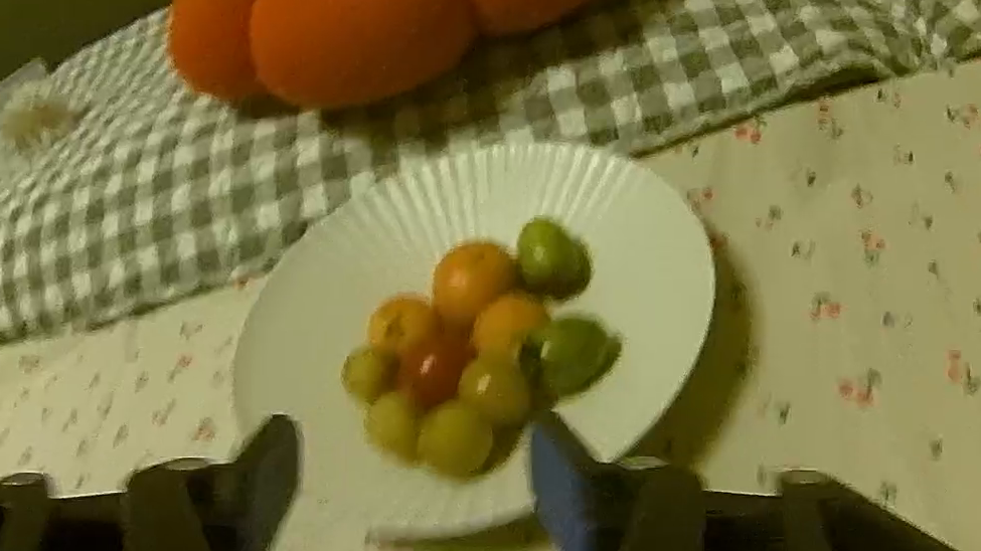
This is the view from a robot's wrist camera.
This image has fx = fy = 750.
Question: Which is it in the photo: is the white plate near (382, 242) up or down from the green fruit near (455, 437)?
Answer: Up

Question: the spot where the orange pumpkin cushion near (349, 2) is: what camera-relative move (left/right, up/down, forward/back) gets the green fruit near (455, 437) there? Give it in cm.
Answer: 4.9 centimeters to the left / 19.7 centimeters up / 12.1 centimeters forward

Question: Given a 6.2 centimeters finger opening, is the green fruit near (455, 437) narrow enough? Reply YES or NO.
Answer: YES

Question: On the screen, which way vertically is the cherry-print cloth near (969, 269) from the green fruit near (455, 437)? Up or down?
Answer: Up

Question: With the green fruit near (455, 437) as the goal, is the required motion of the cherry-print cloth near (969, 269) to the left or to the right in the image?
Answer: Left

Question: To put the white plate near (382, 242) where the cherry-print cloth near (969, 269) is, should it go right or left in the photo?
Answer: Right

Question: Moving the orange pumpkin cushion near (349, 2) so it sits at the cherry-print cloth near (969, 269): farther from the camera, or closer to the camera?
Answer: Closer

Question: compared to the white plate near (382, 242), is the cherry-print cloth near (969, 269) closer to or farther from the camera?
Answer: Closer

